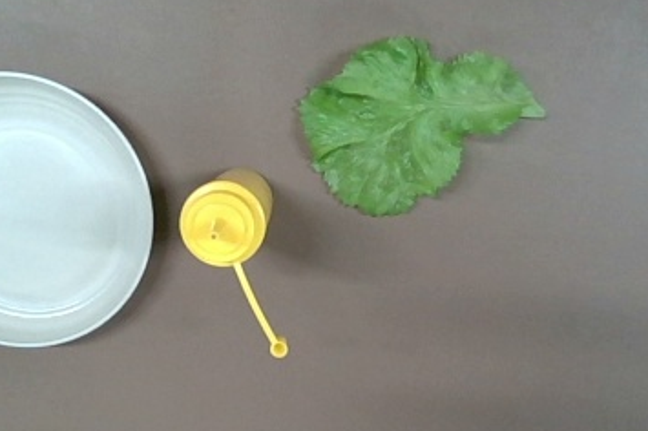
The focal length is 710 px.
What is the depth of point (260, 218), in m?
0.391
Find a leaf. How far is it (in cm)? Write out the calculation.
Pixel: (386, 125)
Edge pixels: (325, 176), (487, 55)
Size in the image = sqrt((487 - 325)^2 + (176 - 55)^2) = 202 px
Physical size: about 14.2 cm
Distance from the camera = focal length * physical size / size in the image = 710 * 14.2 / 202 = 49.9 cm
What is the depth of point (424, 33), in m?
0.498
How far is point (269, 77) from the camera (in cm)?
50.5
